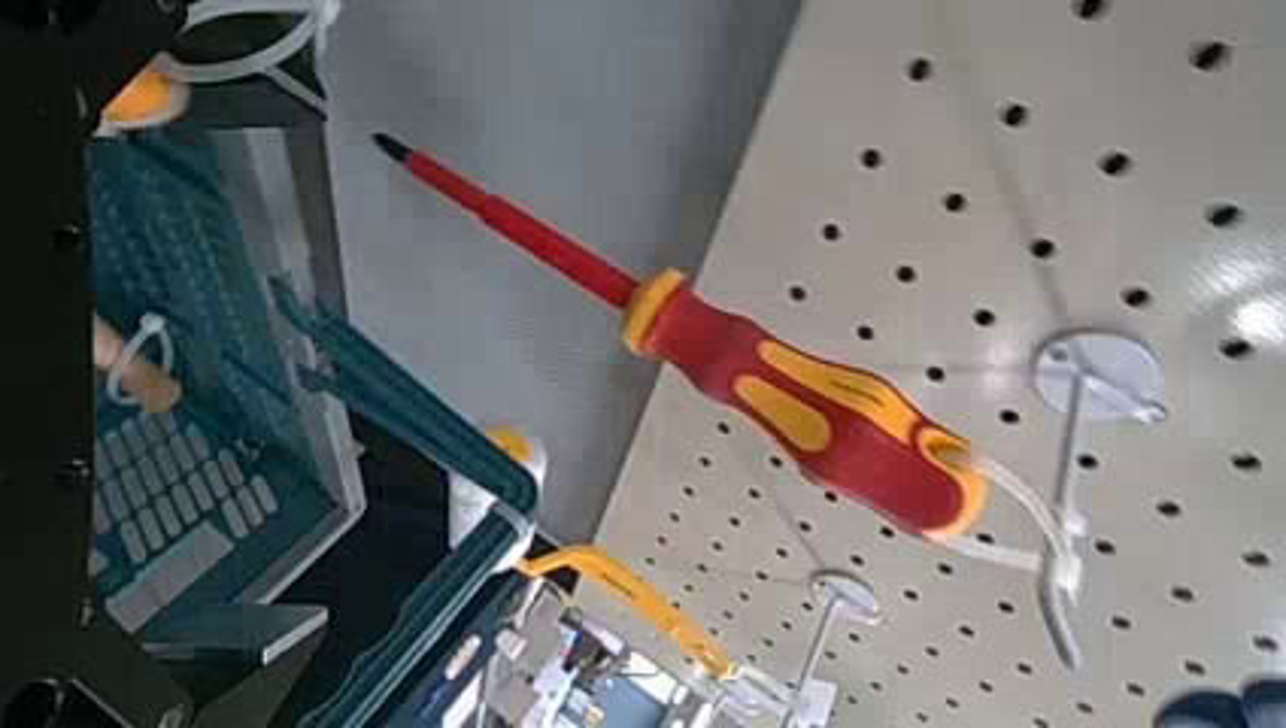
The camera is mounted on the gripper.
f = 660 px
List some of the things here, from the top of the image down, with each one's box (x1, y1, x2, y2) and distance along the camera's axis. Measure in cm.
teal plastic crate: [88, 127, 364, 631], 35.9 cm
red yellow screwdriver: [373, 133, 989, 540], 15.6 cm
white cable tie: [106, 312, 173, 406], 32.3 cm
white pegboard hook: [1034, 331, 1168, 670], 20.7 cm
white keyboard: [88, 413, 279, 631], 34.8 cm
white cable tie: [943, 452, 1086, 598], 16.3 cm
white cable tie: [488, 497, 534, 543], 23.3 cm
yellow tool handle: [519, 546, 737, 679], 31.7 cm
white pegboard hook: [783, 570, 883, 728], 33.2 cm

